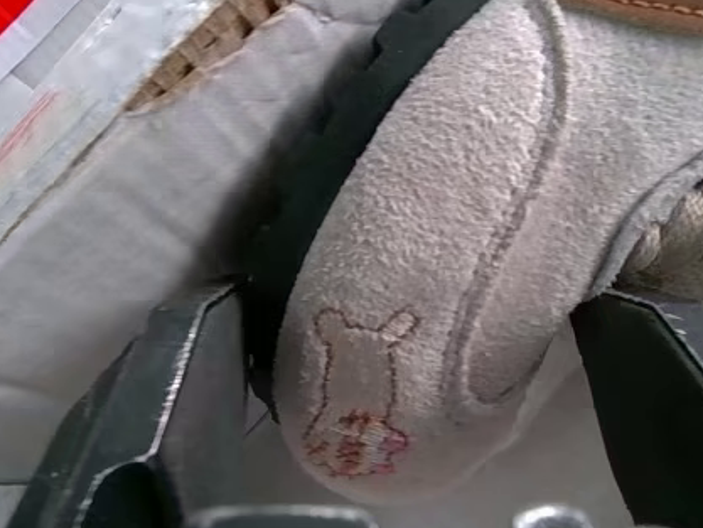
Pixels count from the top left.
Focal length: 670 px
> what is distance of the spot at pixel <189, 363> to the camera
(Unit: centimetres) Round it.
7 centimetres.
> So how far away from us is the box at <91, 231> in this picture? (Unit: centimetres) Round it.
9 centimetres.
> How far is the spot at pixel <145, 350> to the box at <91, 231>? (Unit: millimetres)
21 millimetres.
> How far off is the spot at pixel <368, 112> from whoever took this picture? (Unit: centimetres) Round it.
9 centimetres.
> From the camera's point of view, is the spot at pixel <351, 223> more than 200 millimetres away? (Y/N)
N.
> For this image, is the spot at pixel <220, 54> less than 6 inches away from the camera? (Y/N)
Y.
